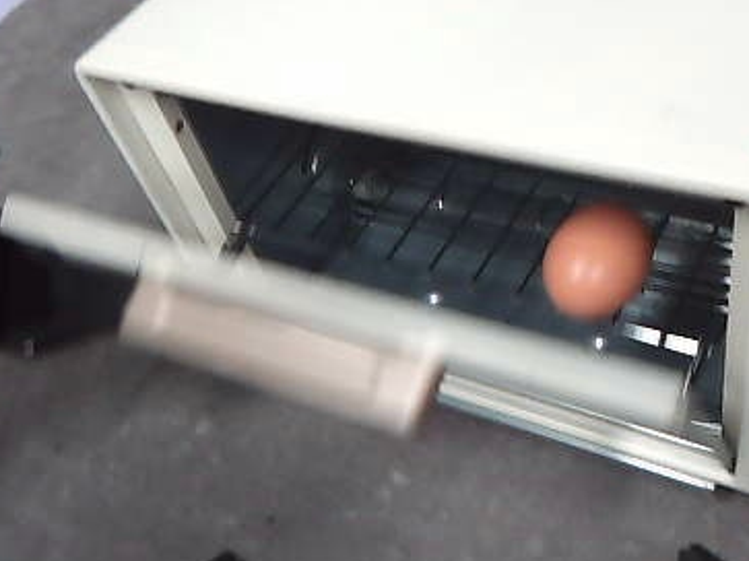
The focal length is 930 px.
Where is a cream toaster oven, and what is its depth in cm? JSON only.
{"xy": [364, 106], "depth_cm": 34.0}
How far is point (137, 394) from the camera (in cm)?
54.8
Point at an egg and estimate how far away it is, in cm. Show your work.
Location: (597, 254)
Endpoints: (555, 302), (641, 216)
Size in pixels = sqrt((641 - 555)^2 + (302 - 216)^2) = 122 px
Actual size: about 5.2 cm
Depth = focal length * actual size / size in pixels = 930 * 5.2 / 122 = 39.6 cm
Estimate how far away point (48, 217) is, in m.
0.414
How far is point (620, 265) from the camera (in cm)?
38.1
